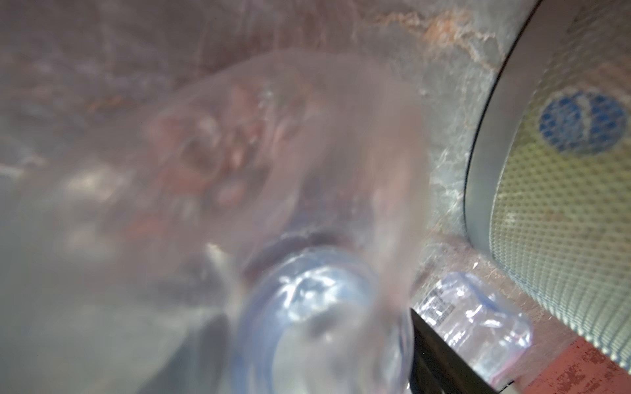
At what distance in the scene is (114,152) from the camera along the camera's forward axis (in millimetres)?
64

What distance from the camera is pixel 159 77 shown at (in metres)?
0.063

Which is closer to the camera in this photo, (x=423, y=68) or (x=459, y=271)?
(x=423, y=68)

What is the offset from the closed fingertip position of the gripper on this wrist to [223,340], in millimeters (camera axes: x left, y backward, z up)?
(33, 13, 0)

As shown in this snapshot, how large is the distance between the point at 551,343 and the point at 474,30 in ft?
1.909

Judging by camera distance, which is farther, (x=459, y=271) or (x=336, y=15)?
(x=459, y=271)

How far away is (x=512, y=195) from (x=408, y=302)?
0.307 ft

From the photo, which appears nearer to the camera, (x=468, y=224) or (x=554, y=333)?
(x=468, y=224)

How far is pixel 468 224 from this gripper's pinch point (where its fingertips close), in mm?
114

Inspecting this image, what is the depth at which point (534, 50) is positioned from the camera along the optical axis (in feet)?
0.311

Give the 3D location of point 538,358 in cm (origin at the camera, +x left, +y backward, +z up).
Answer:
(-42.9, -42.1, -29.2)

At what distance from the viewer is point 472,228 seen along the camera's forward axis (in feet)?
0.458

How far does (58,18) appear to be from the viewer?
52 millimetres

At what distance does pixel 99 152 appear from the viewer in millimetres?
63

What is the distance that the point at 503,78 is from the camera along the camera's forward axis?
0.340 feet

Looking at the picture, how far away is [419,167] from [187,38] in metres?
0.106

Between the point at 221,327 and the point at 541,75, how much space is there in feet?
0.534

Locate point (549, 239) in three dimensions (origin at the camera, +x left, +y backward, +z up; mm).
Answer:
(-109, -102, -19)

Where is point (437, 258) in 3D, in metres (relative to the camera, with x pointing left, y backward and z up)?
(-0.085, -0.152, -0.041)

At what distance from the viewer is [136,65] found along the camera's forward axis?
6.0 cm

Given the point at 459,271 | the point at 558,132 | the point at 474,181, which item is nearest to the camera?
the point at 558,132

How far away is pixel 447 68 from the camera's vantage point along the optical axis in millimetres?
94

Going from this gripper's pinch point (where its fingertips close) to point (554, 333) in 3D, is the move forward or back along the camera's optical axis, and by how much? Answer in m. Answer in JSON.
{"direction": "forward", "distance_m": 0.282}

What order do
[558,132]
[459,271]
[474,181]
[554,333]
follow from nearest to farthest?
[558,132]
[474,181]
[459,271]
[554,333]

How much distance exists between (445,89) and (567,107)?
0.144 feet

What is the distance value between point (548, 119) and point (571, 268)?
0.208 ft

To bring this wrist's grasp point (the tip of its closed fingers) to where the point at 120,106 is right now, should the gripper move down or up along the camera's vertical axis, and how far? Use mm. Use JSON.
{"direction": "up", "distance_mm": 74}
